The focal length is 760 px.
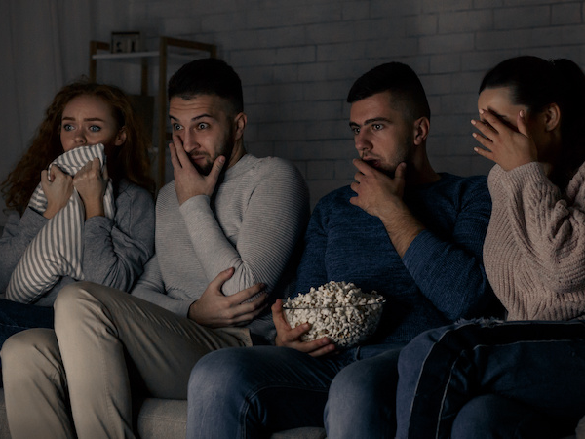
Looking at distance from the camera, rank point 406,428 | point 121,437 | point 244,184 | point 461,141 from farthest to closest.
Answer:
point 461,141 > point 244,184 > point 121,437 > point 406,428

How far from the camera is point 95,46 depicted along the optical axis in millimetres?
4323

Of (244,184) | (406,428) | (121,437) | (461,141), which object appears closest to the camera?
(406,428)

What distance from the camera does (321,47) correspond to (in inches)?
163

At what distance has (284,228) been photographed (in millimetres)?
2125

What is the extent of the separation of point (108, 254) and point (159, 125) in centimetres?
192

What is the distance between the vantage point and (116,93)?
259cm

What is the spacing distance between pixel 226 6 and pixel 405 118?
2516 mm

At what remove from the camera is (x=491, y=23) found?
3748 mm

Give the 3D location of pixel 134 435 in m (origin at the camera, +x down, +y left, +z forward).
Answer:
(0.52, 0.38, 1.82)

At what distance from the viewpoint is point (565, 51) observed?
3.63m

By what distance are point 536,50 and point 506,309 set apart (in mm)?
2156

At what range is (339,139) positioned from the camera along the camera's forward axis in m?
4.11

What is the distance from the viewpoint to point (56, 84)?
13.2 feet

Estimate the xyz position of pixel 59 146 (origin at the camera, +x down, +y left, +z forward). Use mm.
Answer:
(-262, 840, 2724)

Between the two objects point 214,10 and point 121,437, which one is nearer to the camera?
point 121,437

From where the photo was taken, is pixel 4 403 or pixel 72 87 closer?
pixel 4 403

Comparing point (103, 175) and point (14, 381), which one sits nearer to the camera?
point (14, 381)

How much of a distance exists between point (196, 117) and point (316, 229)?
511mm

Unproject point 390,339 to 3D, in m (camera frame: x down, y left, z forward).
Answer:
(0.30, -0.25, 1.92)

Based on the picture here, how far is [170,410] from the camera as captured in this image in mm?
1854

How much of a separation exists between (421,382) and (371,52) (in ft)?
9.44

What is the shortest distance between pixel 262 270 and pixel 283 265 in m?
0.08
